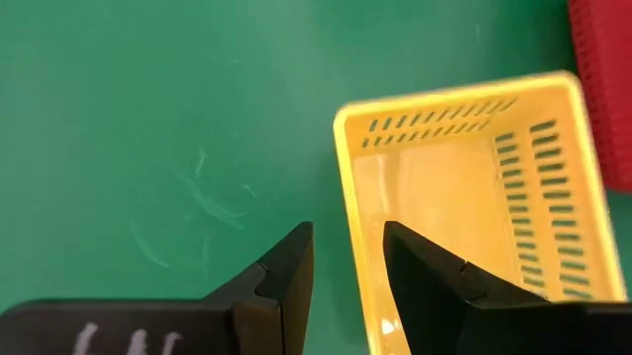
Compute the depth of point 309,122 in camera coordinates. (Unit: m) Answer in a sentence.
The camera sees point 309,122 at a depth of 0.190 m.
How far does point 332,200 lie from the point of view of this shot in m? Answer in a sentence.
The camera sees point 332,200 at a depth of 0.188 m.
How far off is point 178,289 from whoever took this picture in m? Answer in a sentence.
The picture puts point 178,289 at a depth of 0.180 m.
